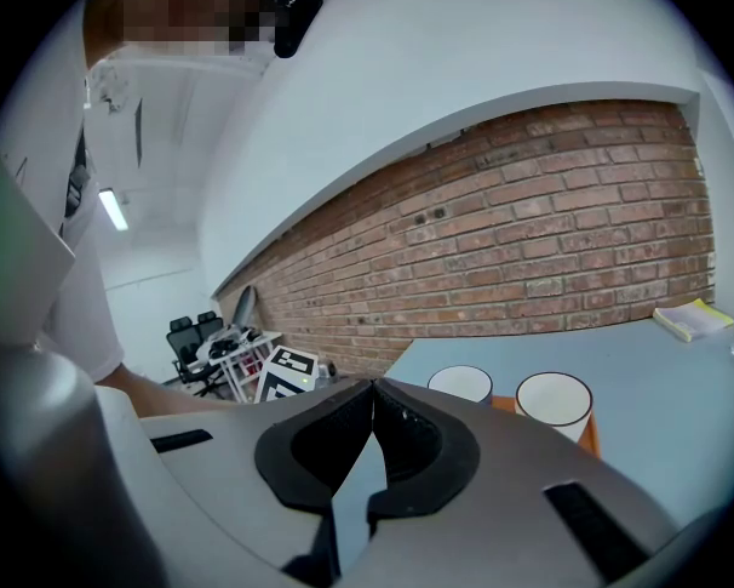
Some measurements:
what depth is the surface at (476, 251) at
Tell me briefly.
Approximately 51cm.
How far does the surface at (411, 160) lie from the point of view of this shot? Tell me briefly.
54cm, roughly.
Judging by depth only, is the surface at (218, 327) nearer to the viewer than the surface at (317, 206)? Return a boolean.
false
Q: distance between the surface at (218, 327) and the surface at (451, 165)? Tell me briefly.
Estimated: 350cm.
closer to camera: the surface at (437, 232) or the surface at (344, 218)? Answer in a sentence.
The surface at (437, 232) is nearer.
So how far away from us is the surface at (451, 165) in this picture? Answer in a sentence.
I'd say 48cm.
